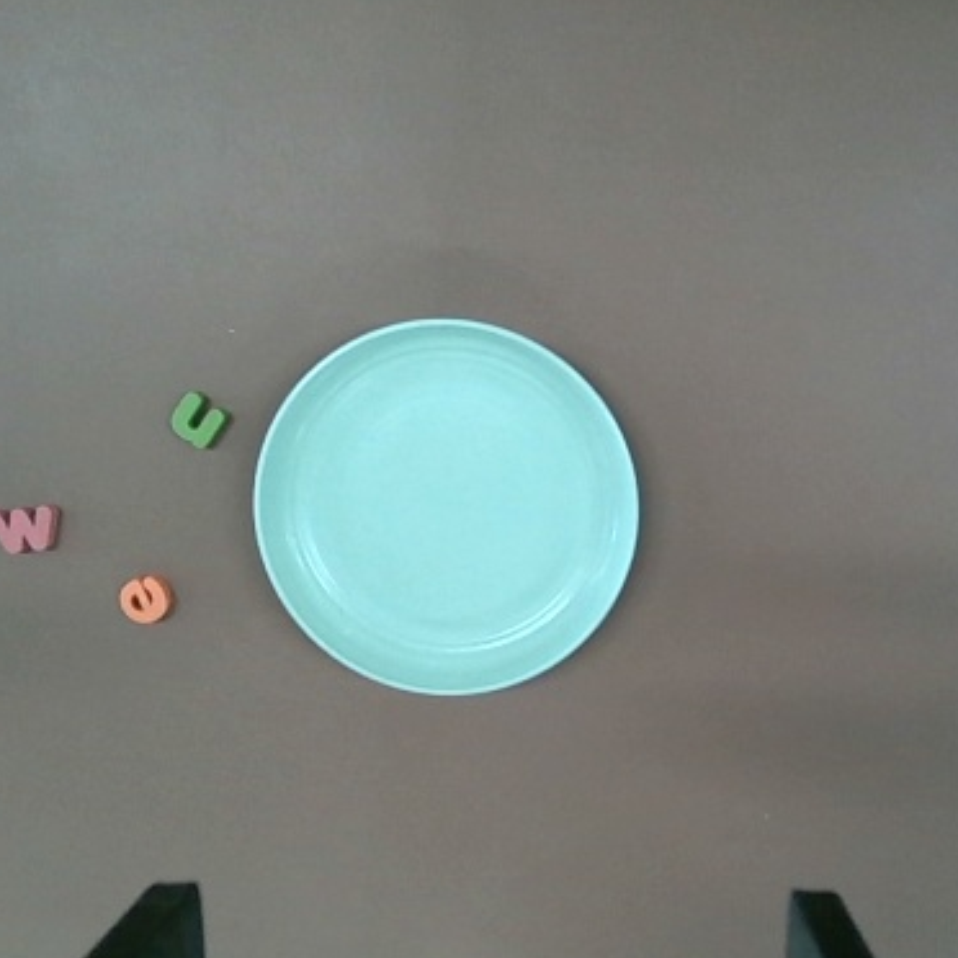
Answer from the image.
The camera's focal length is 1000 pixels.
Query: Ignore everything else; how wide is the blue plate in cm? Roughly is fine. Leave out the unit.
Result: 20
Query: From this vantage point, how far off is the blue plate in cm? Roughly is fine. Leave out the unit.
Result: 53
